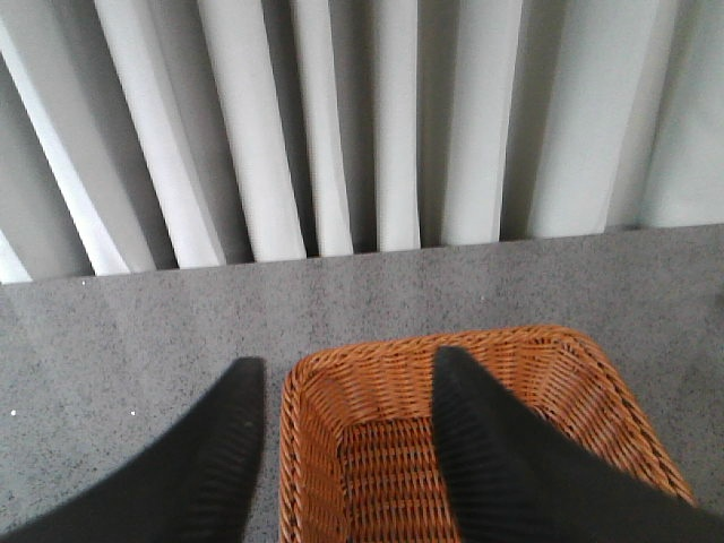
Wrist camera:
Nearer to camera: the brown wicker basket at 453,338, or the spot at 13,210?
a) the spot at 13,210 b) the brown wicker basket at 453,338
b)
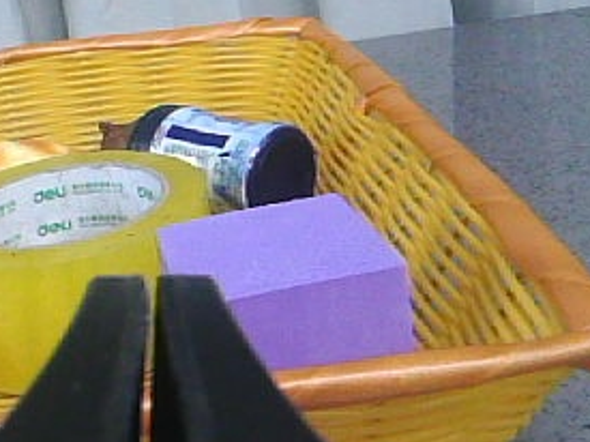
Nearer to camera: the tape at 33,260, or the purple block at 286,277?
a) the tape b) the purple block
b)
